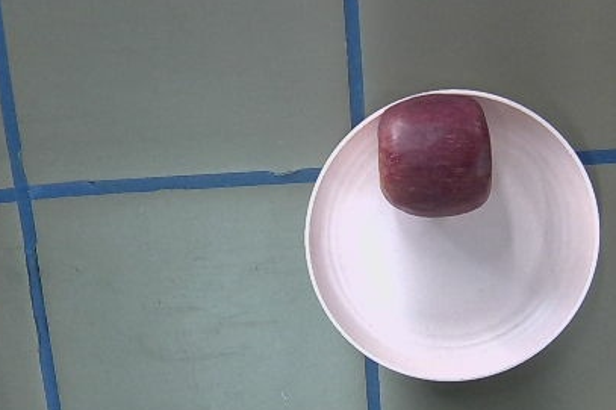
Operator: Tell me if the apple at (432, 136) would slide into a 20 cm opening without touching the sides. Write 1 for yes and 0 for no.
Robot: 1
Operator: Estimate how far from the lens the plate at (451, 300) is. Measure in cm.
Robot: 50.3 cm
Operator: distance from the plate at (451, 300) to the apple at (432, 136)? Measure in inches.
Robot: 5.4 in
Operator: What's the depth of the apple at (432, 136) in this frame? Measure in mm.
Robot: 408 mm
